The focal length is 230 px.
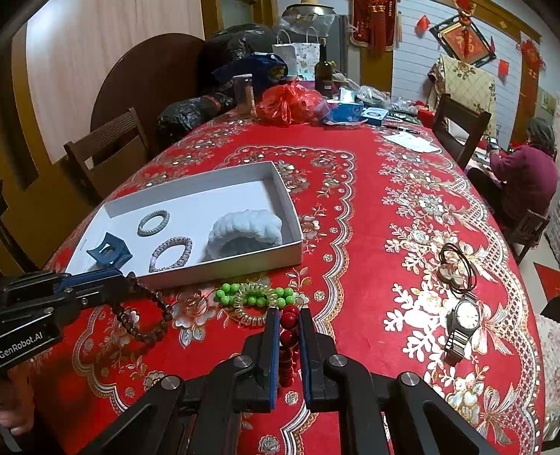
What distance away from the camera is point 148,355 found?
176 millimetres

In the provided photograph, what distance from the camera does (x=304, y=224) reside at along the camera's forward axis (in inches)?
12.09

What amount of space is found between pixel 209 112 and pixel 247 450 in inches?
45.99

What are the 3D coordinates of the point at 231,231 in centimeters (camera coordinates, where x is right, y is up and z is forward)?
(-4.9, -0.4, 23.2)

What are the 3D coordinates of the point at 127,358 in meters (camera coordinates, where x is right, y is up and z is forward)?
(-0.158, -0.128, 0.171)

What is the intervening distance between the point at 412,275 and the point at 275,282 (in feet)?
0.505

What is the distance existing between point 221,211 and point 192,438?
1.056ft

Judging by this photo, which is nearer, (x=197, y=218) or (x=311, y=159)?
(x=197, y=218)

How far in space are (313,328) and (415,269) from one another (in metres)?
0.198

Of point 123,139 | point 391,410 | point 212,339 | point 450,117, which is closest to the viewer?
point 391,410

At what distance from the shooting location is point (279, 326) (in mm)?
101

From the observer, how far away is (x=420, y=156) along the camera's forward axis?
0.495 meters

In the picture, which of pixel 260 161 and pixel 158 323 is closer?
pixel 158 323

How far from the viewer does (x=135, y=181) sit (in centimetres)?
49.8

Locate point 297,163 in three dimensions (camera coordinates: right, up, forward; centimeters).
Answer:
(3.5, 12.8, 45.4)

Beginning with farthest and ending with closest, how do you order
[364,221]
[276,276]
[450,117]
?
1. [450,117]
2. [364,221]
3. [276,276]

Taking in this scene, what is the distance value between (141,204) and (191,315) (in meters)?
0.275

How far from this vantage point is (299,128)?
66.3 cm

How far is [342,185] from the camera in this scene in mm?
380

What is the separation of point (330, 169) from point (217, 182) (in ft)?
0.688

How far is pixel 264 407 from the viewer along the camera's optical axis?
0.059 metres

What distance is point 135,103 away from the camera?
90.1 cm
